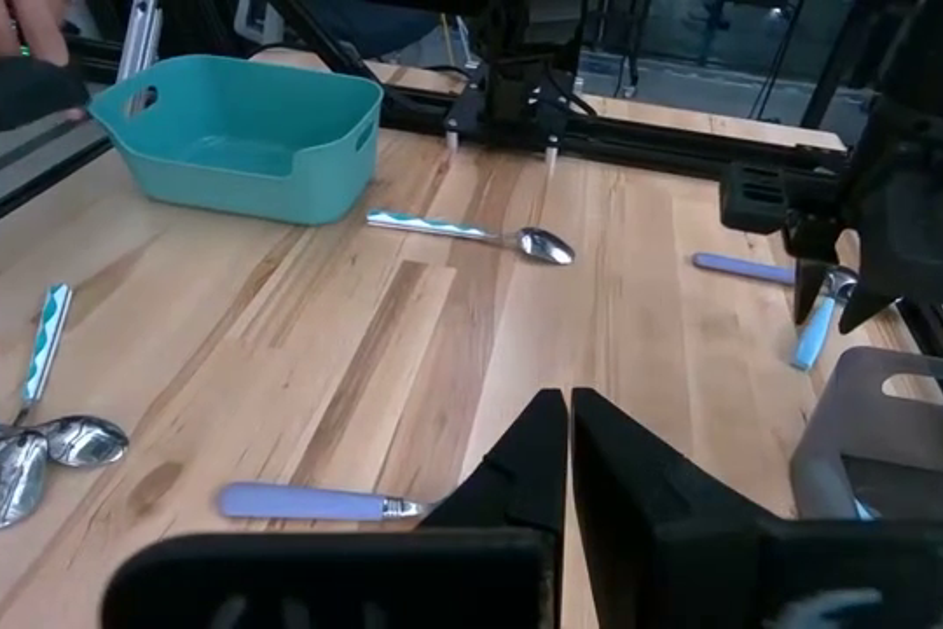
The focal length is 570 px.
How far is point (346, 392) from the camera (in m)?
0.353
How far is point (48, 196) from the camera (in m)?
0.475
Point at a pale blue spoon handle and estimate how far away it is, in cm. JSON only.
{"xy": [812, 338], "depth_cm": 41.9}
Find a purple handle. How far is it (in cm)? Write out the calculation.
Position in the image: (247, 498)
Opposite edges: (219, 498), (383, 505)
Size in pixels = √((383 - 219)² + (505 - 498)²) = 164 px
Real size ≈ 8.5 cm
Distance from the camera = focal length · real size / size in pixels = 570 · 8.5 / 164 = 29.5 cm
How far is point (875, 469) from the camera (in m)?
0.342
